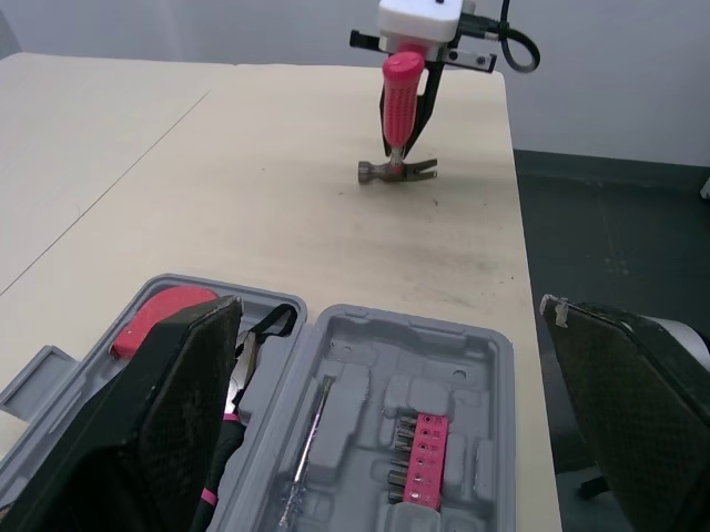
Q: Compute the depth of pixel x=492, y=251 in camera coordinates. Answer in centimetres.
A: Looks like 34.4 centimetres.
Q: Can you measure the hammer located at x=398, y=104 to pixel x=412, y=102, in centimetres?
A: Looks like 1.0 centimetres.
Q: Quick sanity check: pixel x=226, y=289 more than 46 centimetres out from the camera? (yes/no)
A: No.
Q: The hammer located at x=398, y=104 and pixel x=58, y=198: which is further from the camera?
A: Pixel x=58, y=198 sits farther back.
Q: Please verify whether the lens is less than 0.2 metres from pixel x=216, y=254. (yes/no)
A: No.
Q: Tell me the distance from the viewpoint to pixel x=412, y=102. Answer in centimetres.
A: That's 29.7 centimetres.
